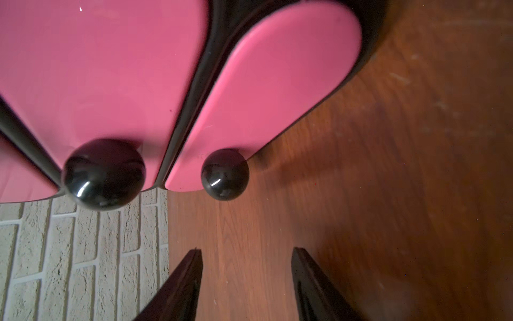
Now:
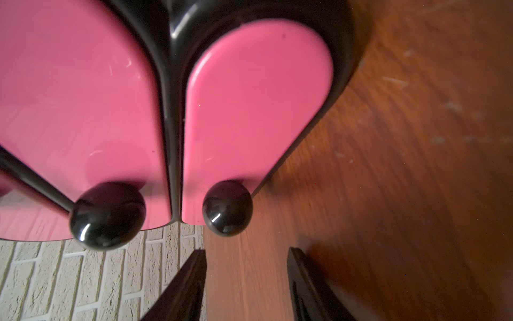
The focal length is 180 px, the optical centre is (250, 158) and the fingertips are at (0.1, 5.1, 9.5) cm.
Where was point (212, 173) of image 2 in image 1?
[214, 140]
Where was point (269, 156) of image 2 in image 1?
[272, 128]
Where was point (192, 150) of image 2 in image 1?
[209, 114]
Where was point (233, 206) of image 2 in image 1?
[233, 173]
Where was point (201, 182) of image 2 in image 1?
[201, 148]
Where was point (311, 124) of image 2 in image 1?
[319, 104]
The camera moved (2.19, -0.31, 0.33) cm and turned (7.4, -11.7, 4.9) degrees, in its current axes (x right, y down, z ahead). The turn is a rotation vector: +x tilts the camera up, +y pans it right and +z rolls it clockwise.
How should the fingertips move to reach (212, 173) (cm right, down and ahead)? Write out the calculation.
Same point in image 1: (214, 140)
Lens distortion: small
Without the rotation = (214, 140) rotated by (-7.4, 11.7, -4.9) degrees = (251, 165)
Disparity in x = 251 - 212 = 39 px
Pixels from centre = 251 - 250 = 1 px
Depth = (focal length × move right - pixels from centre × move ahead) / disparity = (180 × 2.19 - 1 × 0.33) / 39 = (394.2 - 0.33) / 39 = 393.87 / 39 = 10.1 cm
Right of the camera ≈ -2.2 cm
Down from the camera ≈ 0.7 cm
From the fingertips = (right, down, depth) - fingertips = (-2.2, 0.7, 10.1) - (0.1, 5.1, 9.5) = (-2.3, -4.4, 0.6) cm
Between the fingers? no
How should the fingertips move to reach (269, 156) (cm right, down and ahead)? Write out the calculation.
Same point in image 1: (272, 128)
Lens distortion: small
Without the rotation = (272, 128) rotated by (-7.4, 11.7, -4.9) degrees = (308, 147)
Disparity in x = 308 - 269 = 39 px
Pixels from centre = 308 - 250 = 58 px
Depth = (focal length × move right - pixels from centre × move ahead) / disparity = (180 × 2.19 - 58 × 0.33) / 39 = (394.2 - 19.14) / 39 = 375.06 / 39 = 9.6 cm
Right of the camera = (x - centre x) × depth / focal length = (269 - 250) × 9.6 / 180 = 1.0 cm
Down from the camera = (y - centre y) × depth / focal length = (156 - 158) × 9.6 / 180 = -0.1 cm
From the fingertips = (right, down, depth) - fingertips = (1.0, -0.1, 9.6) - (0.1, 5.1, 9.5) = (0.9, -5.2, 0.1) cm
Between the fingers? no
